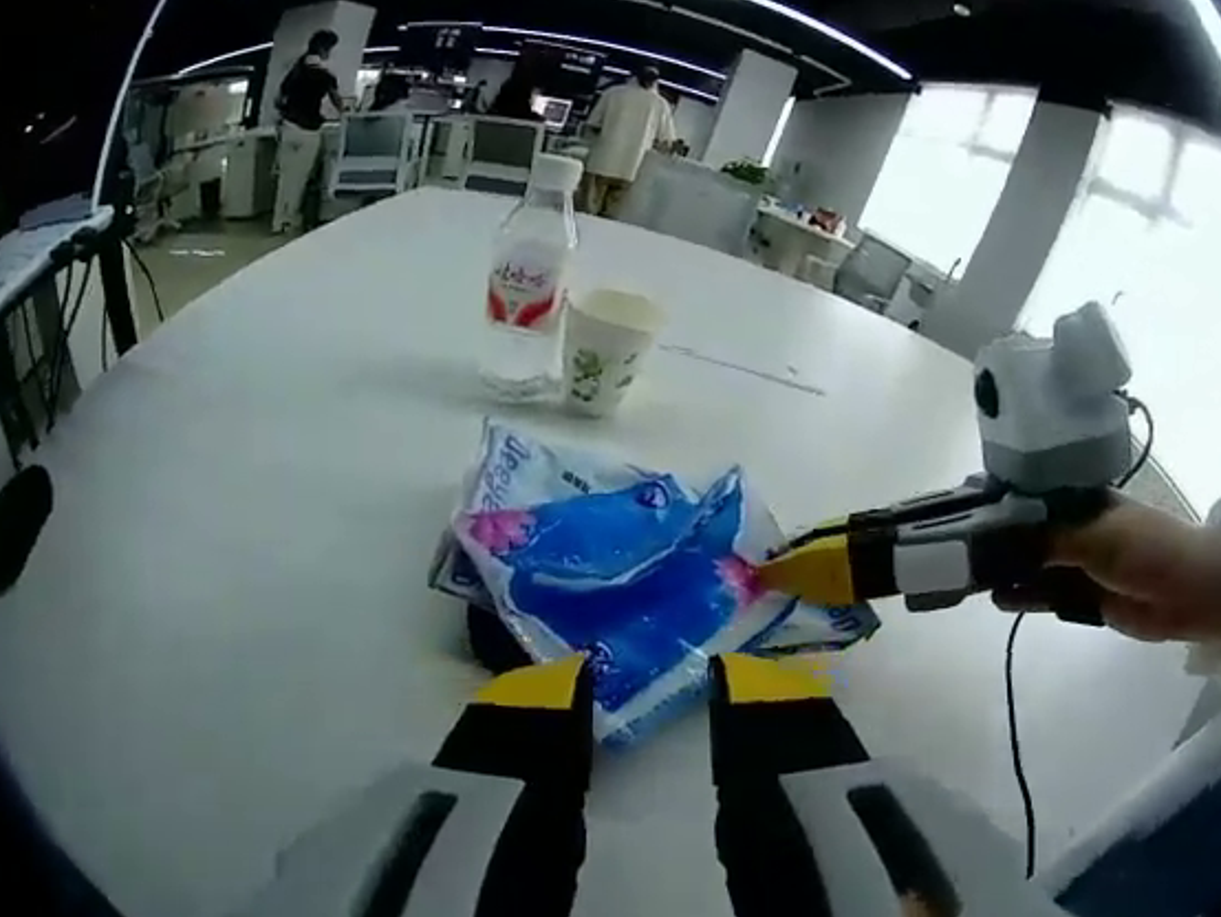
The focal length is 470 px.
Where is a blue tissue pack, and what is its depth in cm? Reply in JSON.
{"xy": [620, 563], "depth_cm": 17.2}
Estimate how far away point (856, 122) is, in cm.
395.5
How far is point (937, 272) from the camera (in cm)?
277.6
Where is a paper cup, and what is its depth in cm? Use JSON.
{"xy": [609, 325], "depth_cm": 29.3}
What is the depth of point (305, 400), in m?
0.262
